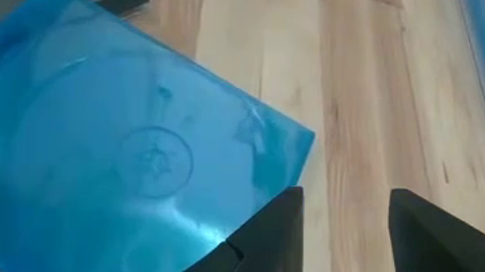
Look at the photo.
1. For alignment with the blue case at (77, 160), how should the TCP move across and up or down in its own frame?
11.8 cm to the left, 3.1 cm down
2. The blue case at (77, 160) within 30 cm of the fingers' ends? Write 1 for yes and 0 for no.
1
